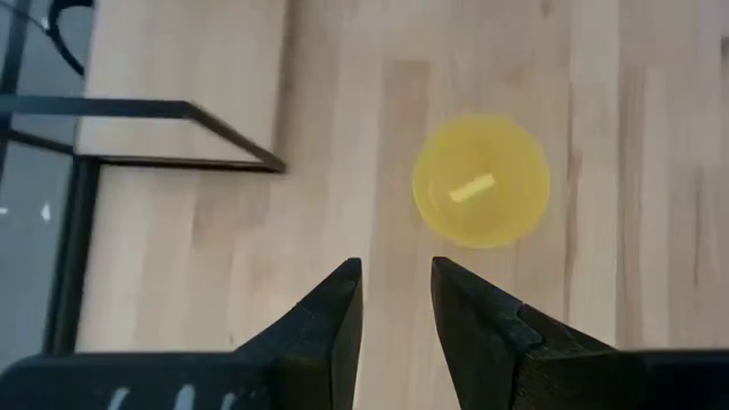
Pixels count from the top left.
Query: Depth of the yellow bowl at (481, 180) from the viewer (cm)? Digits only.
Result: 36.2
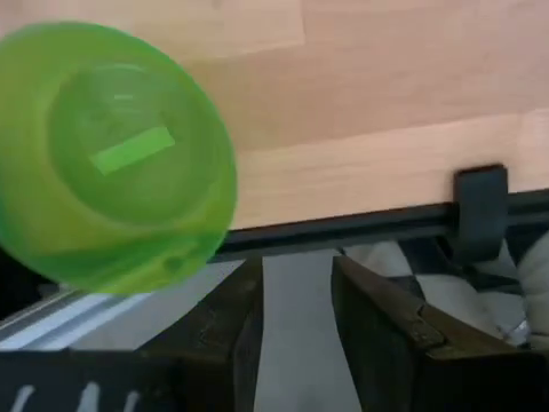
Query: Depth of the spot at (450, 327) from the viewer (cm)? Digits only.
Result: 6.3
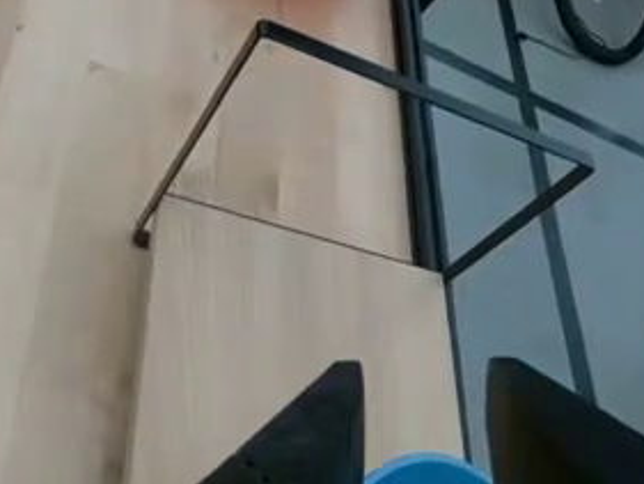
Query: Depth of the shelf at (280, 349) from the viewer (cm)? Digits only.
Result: 41.1
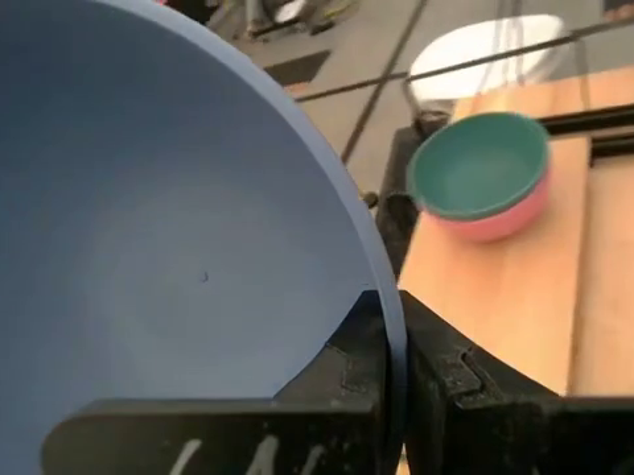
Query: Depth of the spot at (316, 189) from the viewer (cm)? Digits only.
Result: 10.3
